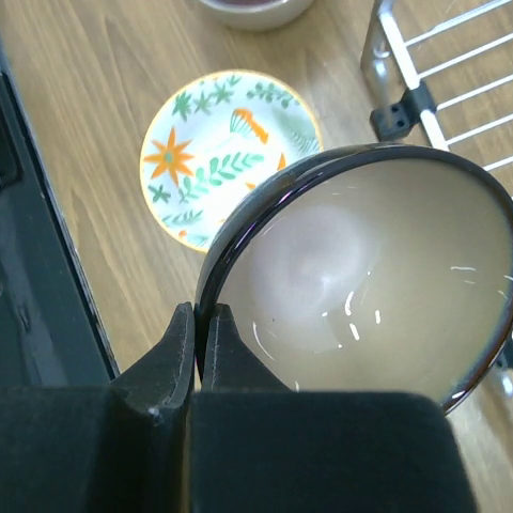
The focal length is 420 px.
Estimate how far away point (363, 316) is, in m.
0.181
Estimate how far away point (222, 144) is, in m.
0.318
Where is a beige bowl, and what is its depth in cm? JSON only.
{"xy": [271, 15], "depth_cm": 29.1}
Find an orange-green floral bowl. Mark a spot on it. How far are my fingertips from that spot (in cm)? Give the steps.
Where the fingertips would meet: pixel (206, 314), depth: about 14.9 cm
Orange-green floral bowl: pixel (236, 125), depth: about 31.1 cm
Ahead = object depth - fingertip depth = 31.1 - 14.9 = 16.2 cm
Right of the fingertips: about 1.5 cm
Down from the fingertips: about -11.8 cm
Total distance = sqrt(ahead^2 + right^2 + down^2) = sqrt(16.2^2 + 1.5^2 + (-11.8)^2) = 20.1 cm
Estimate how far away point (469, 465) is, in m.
0.294
